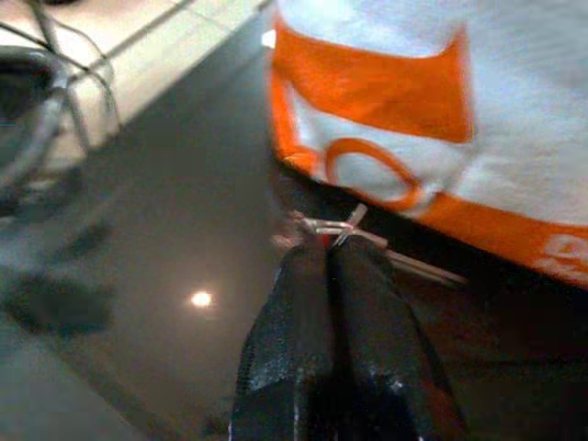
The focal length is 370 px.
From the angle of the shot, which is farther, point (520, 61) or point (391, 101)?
point (391, 101)

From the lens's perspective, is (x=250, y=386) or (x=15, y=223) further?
(x=15, y=223)

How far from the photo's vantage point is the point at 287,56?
0.591 feet

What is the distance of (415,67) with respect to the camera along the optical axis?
14.0cm

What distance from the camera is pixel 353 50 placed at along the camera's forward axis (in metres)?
0.152

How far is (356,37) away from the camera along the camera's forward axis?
0.483 ft

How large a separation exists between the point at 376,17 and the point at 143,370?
0.184 m

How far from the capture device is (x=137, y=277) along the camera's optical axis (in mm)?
199

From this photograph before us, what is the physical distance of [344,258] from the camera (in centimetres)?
8.2

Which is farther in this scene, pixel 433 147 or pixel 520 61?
pixel 433 147

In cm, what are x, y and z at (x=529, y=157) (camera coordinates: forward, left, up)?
(13.8, -8.8, 2.2)

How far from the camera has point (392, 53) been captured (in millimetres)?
142

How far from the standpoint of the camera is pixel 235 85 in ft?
0.855

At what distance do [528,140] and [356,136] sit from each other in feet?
0.245

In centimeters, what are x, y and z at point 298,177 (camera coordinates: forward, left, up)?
(22.5, -0.2, 2.3)

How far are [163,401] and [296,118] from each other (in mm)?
159
